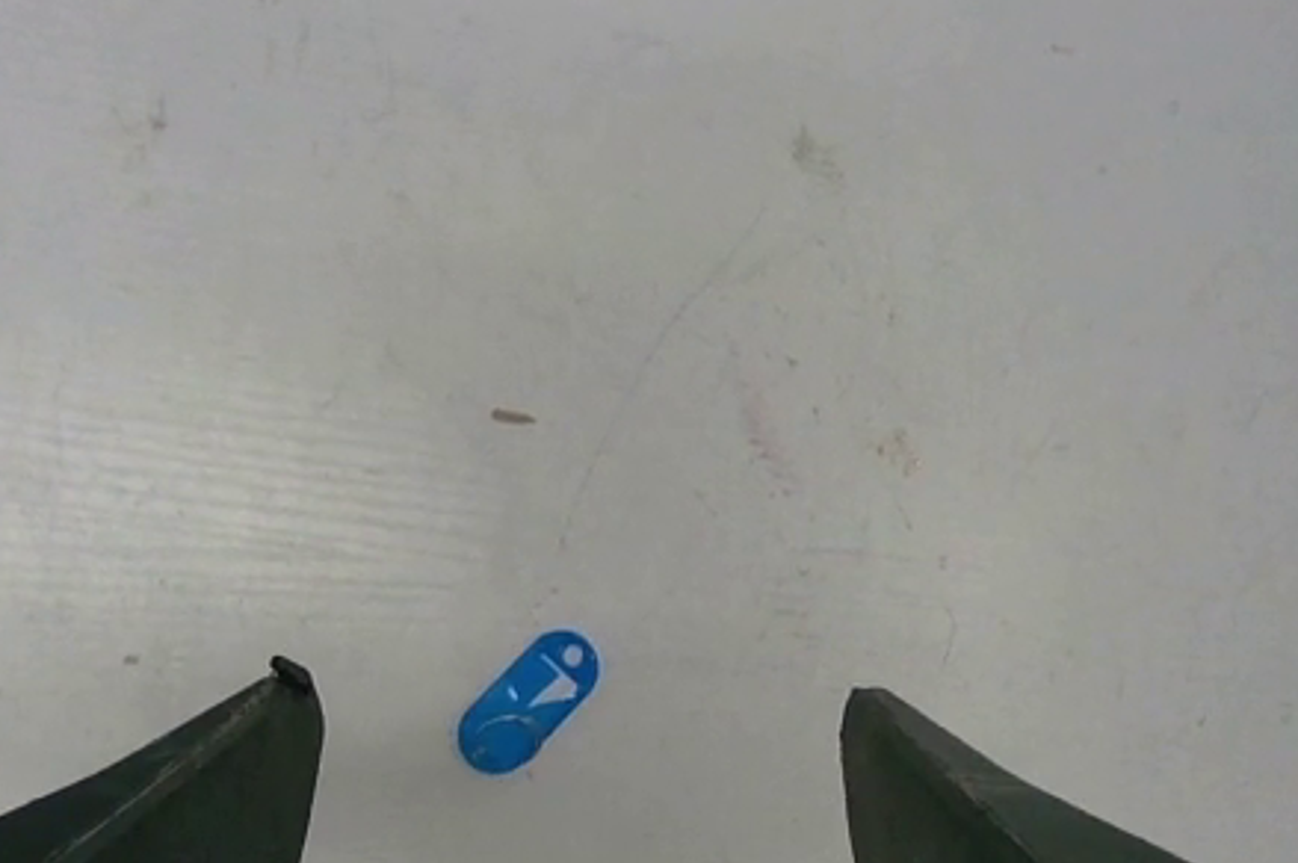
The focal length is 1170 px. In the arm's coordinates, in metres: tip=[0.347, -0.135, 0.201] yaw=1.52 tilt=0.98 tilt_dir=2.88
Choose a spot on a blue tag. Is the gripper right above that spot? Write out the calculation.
Blue tag: pixel (548, 681)
Where the gripper would land: (408, 672)
Gap right in the picture ≈ 0.040 m
Gap up in the picture ≈ -0.002 m
Picture right, in the arm's axes = (cos(yaw), sin(yaw)) = (cos(1.52), sin(1.52)) = (0.051, 0.999)
Picture up, in the arm's axes = (-sin(yaw), cos(yaw)) = (-0.999, 0.051)
Move = gap right × picture right + gap up × picture up = 0.040 × (0.051, 0.999) + (-0.002) × (-0.999, 0.051) = (0.004, 0.040) m
New position = tip + move = (0.347, -0.135) + (0.004, 0.040) = (0.351, -0.095) m
Length of the move = √(0.004² + 0.040²) = 0.040 m
Lined up (within 0.02 m)? 0.040 ≥ 0.02, so no
